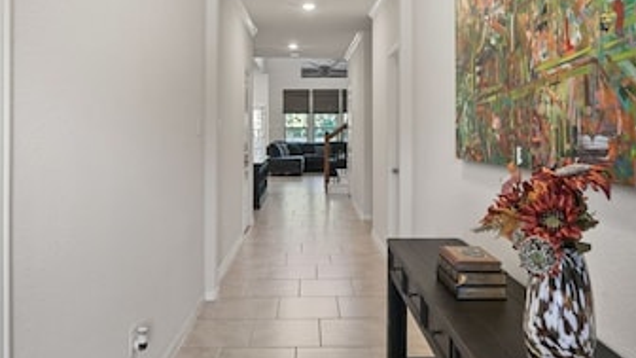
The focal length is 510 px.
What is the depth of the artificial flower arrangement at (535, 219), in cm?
109.2
